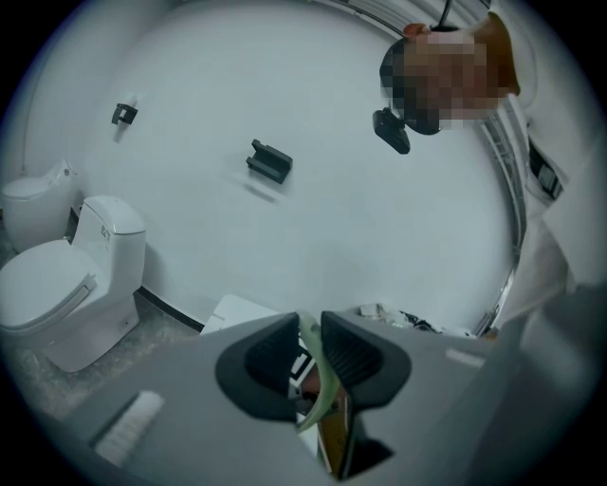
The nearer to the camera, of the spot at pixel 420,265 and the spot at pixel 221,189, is the spot at pixel 221,189.
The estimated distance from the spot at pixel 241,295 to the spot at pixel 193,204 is 52 cm.
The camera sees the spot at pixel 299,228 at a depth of 64 cm.
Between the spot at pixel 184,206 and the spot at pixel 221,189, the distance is 22 cm.
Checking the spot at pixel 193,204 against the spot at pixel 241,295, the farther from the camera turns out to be the spot at pixel 241,295.
